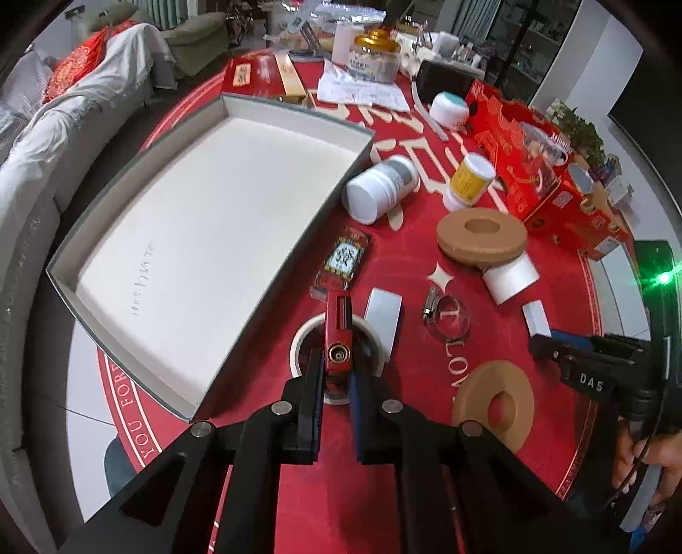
d(the small tile box located at x=343, y=260, the yellow-label jar located at x=469, y=178): 0.143 meters
d(the tipped white bottle located at x=379, y=187, the large open box located at x=214, y=205): 0.142 meters
d(the red lighter located at x=338, y=327, the point at x=497, y=320): 0.179 meters
d(the point at x=431, y=158, the point at x=468, y=239): 0.161 meters
